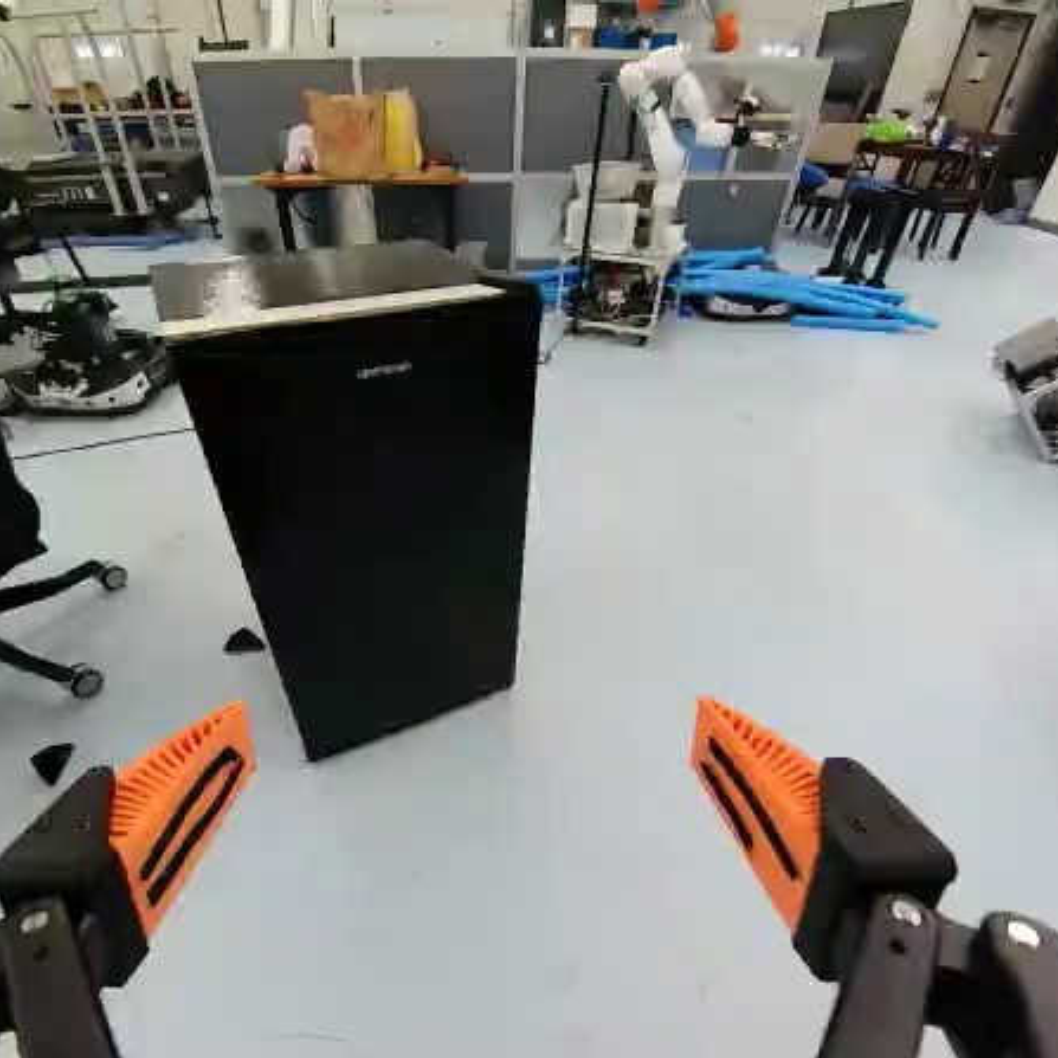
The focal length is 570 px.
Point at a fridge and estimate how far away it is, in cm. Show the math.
Position in the image: (365, 512)
Endpoints: (224, 517), (534, 411)
Apparent size = sqrt((534 - 224)^2 + (517 - 411)^2) = 328 px
Physical size: about 44.7 cm
Depth = focal length * physical size / apparent size = 570 * 44.7 / 328 = 77.7 cm
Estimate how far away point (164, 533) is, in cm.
167.0
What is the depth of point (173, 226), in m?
4.879
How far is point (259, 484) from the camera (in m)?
0.699
